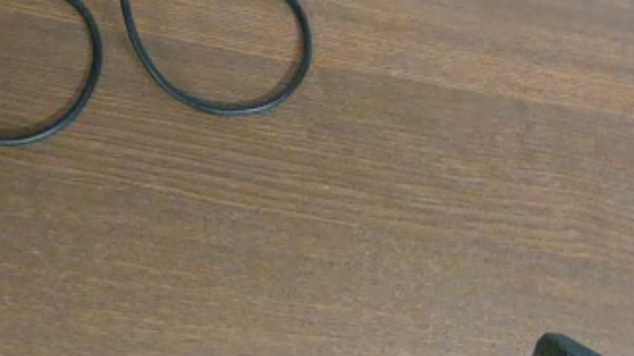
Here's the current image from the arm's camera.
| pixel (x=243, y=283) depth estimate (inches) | 15 |
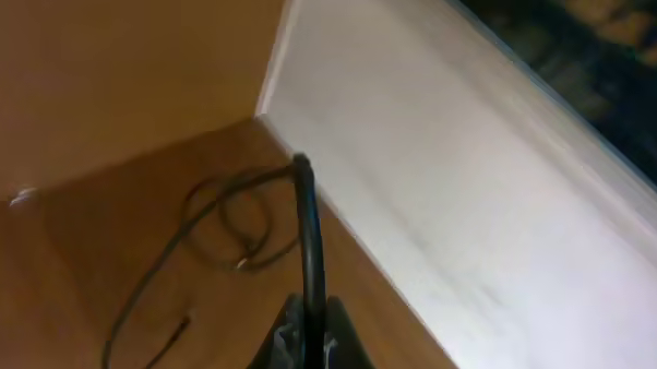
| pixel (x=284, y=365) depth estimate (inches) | 2 |
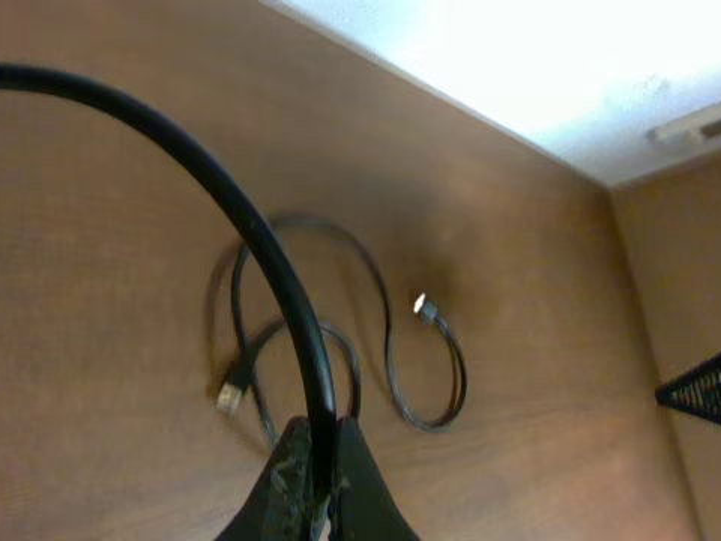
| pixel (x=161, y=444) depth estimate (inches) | 11 |
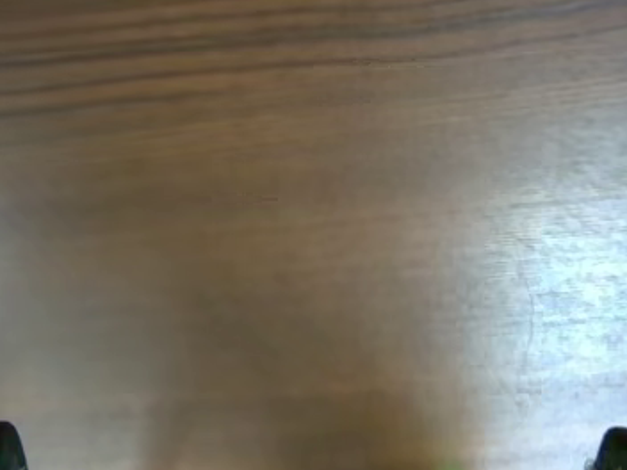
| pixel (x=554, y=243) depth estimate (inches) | 11 |
